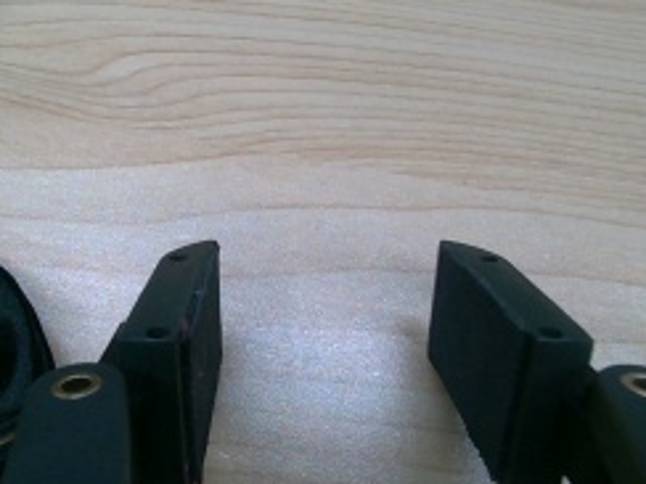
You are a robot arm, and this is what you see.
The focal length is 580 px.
Input: Which is closer to the camera if you compare the spot at pixel (62, 345) and the spot at pixel (514, 122)?
Output: spot at pixel (62, 345)
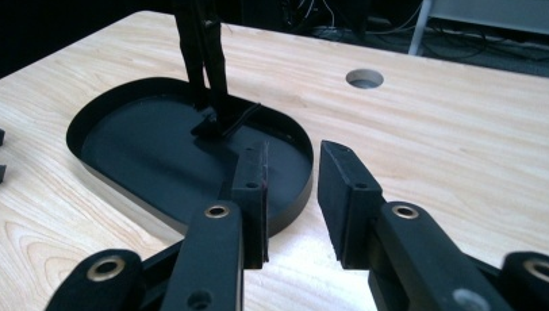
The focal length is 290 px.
Input: Which is closer to the camera if you compare the stand post at (202, 39) and the spot at pixel (371, 248)?
Output: spot at pixel (371, 248)
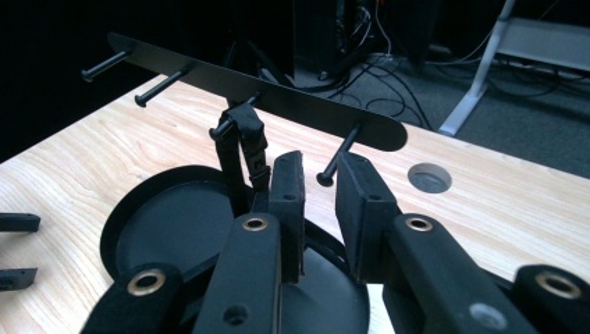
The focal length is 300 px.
Input: Which is closer to the camera if you compare the spot at pixel (425, 244) and the spot at pixel (25, 301)?
Output: spot at pixel (425, 244)
